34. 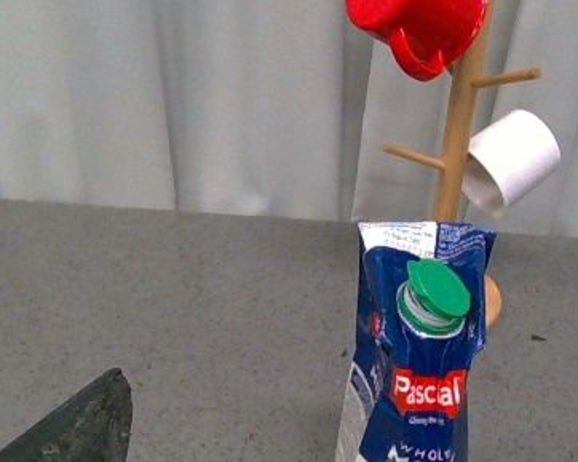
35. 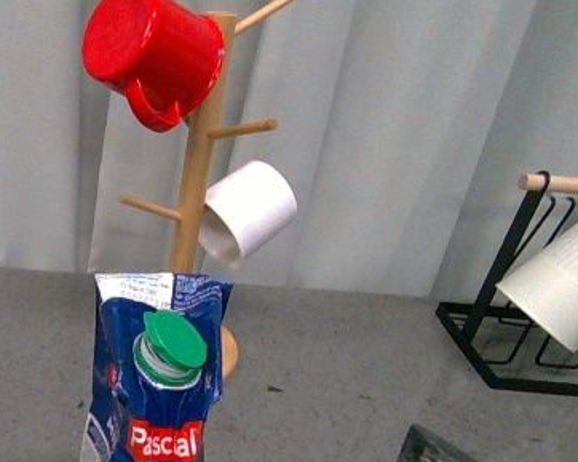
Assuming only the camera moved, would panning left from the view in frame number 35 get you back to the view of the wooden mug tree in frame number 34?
Yes.
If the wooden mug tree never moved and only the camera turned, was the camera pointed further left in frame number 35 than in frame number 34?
No.
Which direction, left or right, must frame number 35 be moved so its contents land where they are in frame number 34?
Right.
